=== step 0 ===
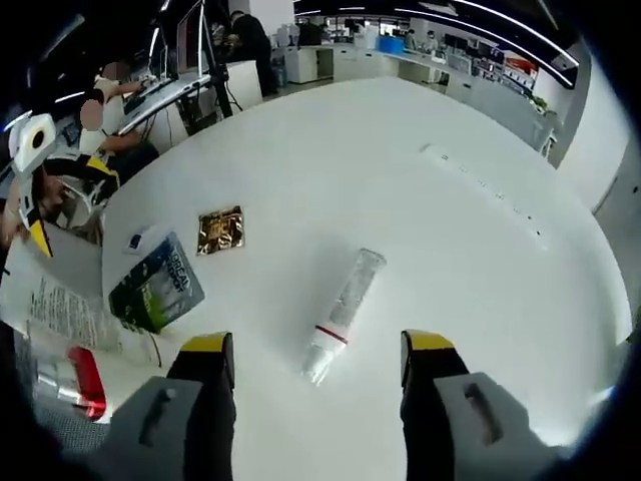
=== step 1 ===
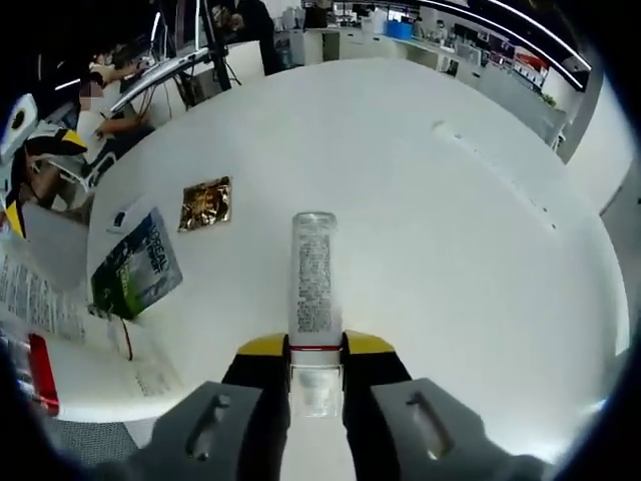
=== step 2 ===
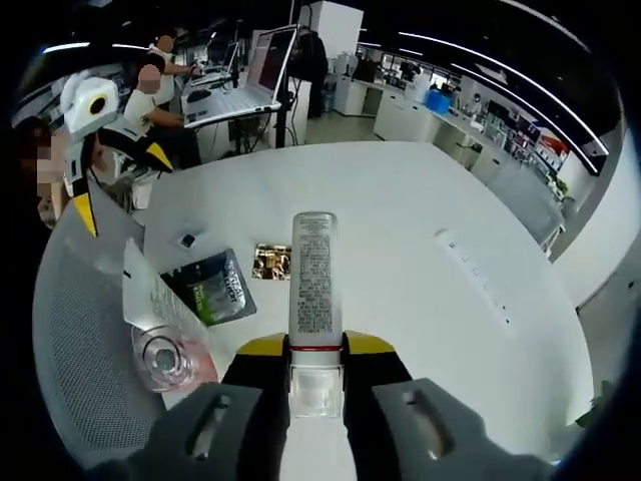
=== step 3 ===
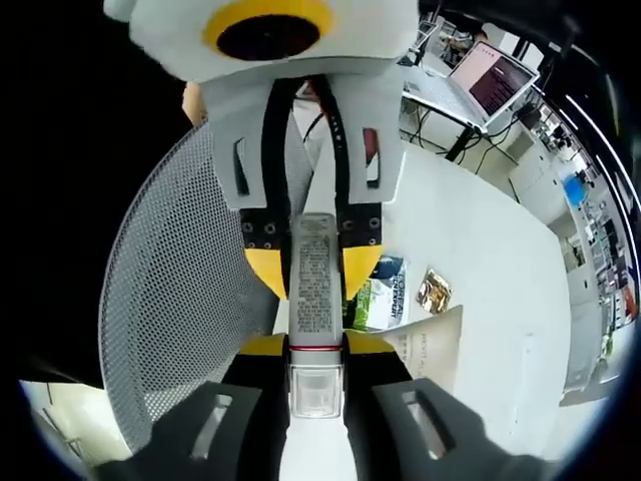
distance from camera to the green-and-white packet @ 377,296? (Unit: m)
0.272 meters

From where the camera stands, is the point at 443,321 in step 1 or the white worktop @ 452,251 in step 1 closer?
The point at 443,321 in step 1

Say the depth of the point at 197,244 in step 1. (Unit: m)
0.176 meters

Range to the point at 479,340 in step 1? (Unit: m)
0.123 meters

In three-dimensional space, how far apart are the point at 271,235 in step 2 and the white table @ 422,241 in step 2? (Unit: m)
0.299 meters

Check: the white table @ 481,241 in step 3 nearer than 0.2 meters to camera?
No

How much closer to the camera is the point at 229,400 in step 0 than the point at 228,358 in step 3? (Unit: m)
0.134 meters

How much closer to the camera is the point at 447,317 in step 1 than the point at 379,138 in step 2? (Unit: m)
2.553 meters

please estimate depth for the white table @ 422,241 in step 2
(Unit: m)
0.403 meters

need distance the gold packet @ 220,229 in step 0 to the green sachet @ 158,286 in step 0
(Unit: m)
0.106 meters

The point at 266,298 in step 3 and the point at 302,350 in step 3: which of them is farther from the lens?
The point at 266,298 in step 3

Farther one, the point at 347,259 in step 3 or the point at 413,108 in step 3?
The point at 413,108 in step 3

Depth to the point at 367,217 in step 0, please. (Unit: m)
0.238 meters

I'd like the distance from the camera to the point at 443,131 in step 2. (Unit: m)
2.263 meters

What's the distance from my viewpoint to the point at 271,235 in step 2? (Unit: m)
0.356 meters

